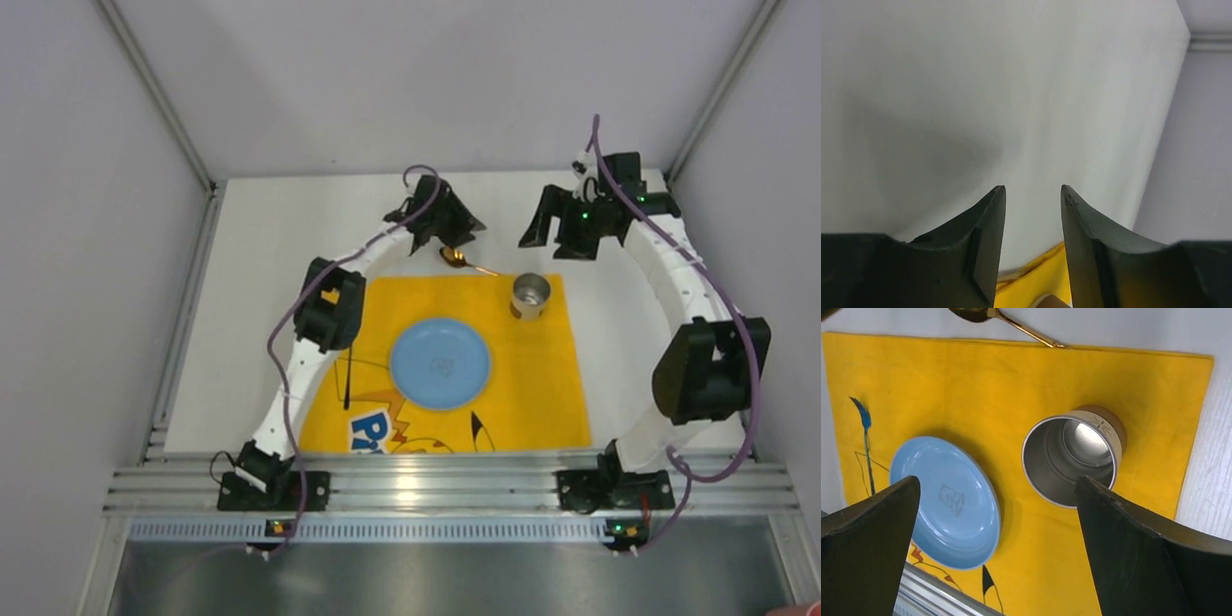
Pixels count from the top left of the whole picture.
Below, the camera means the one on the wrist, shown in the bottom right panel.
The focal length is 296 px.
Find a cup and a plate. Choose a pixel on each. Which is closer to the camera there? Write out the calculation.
Cup: at (1072, 458), depth ≈ 31.0 cm
Plate: at (943, 510), depth ≈ 44.0 cm
Comparison: 31.0 < 44.0
Closer: cup
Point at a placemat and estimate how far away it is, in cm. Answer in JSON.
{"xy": [989, 386], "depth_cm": 34.4}
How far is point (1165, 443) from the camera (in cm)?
26.5
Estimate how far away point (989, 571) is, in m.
0.430
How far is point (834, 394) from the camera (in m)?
0.509
